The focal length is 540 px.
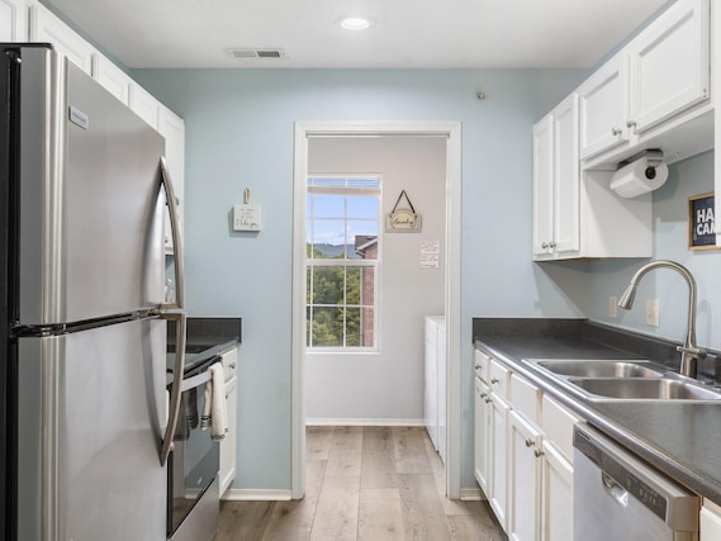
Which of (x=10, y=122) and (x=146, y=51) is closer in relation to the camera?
(x=10, y=122)

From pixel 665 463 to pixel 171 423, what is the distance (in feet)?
3.96

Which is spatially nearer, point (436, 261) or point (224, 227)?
point (224, 227)

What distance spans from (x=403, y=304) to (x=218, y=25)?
8.78 feet

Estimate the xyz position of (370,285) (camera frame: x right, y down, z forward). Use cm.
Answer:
(9, 13, 468)

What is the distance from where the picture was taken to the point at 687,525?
102 centimetres

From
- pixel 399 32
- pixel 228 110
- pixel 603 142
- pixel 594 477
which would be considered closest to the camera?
pixel 594 477

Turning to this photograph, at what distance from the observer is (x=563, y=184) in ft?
8.68

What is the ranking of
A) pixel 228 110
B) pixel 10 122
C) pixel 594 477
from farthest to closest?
pixel 228 110 > pixel 594 477 > pixel 10 122

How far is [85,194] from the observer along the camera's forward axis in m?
1.05

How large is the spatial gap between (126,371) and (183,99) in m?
2.26

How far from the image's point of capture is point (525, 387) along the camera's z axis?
6.97ft

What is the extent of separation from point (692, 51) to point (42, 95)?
167cm

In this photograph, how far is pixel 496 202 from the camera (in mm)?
3075

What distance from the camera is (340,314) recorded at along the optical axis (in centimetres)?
468

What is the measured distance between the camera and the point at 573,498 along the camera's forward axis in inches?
62.4

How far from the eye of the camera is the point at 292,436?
3.05 metres

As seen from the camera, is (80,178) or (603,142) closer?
(80,178)

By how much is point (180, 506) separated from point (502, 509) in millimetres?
1399

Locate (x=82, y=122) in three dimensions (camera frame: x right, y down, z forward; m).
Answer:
(-0.54, -0.29, 1.04)

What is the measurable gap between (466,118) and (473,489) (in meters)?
2.09

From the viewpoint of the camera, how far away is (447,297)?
10.2ft

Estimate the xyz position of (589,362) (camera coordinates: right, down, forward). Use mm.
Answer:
(971, 392, 2299)
